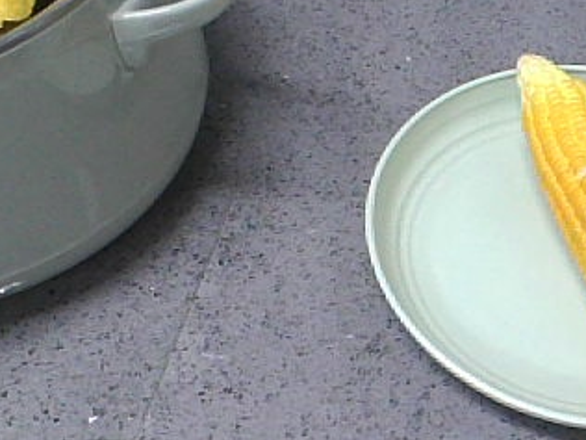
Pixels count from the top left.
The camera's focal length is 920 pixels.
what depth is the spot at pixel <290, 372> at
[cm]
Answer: I'd say 38.3 centimetres.
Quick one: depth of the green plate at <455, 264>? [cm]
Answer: Roughly 40.2 centimetres from the viewpoint.
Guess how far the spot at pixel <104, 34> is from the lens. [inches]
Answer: I'd say 13.4 inches.
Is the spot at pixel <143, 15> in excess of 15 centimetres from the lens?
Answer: Yes
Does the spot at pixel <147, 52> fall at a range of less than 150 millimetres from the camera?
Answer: No
